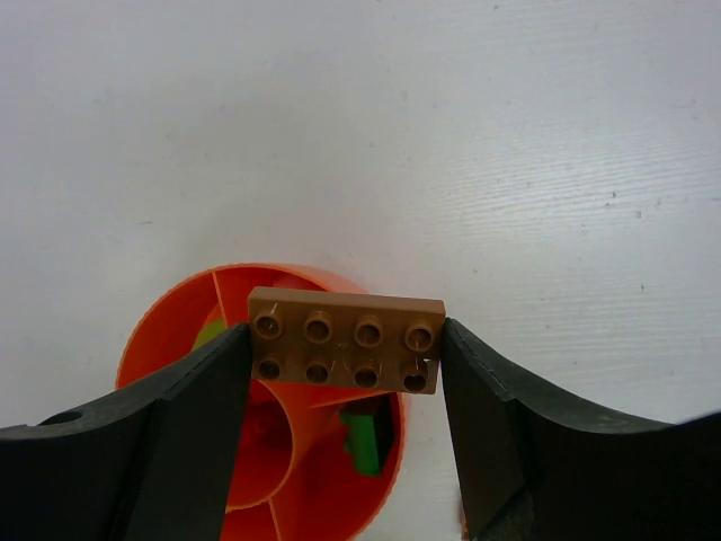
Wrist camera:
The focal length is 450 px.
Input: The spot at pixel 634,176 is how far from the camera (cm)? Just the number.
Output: 26.7
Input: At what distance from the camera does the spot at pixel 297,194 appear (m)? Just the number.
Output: 0.304
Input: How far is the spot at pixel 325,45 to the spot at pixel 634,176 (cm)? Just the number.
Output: 21.5
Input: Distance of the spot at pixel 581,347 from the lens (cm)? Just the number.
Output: 27.5
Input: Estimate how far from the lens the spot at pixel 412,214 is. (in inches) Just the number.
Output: 11.4
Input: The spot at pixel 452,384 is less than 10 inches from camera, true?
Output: yes
